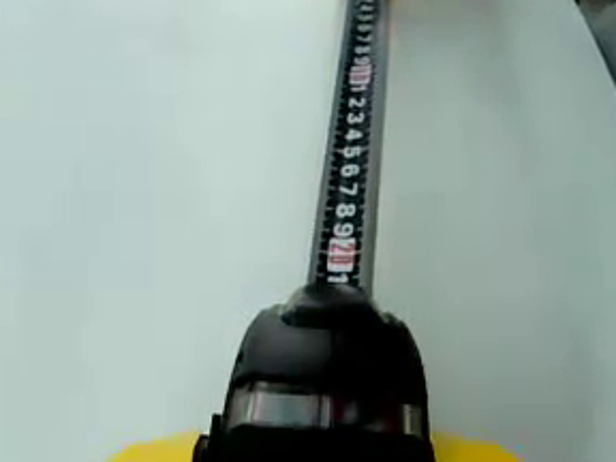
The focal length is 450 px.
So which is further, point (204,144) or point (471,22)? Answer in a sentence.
In terms of distance to the camera, between point (204,144) and point (471,22) the larger belongs to point (471,22).
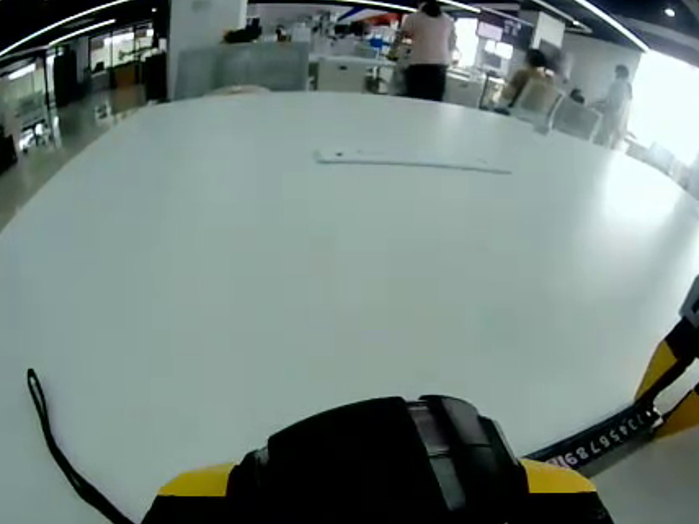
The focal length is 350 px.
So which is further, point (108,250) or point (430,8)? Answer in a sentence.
In terms of distance to the camera, between point (108,250) and point (430,8) the larger belongs to point (430,8).
